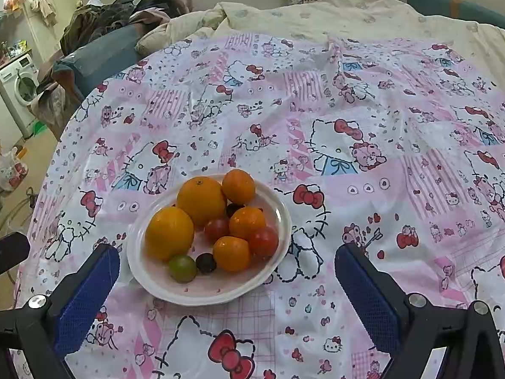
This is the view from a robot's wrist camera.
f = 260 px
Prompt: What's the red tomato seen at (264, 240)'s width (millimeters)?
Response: Approximately 31 millimeters.

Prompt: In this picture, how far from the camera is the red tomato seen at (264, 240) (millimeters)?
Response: Depth: 260 millimeters.

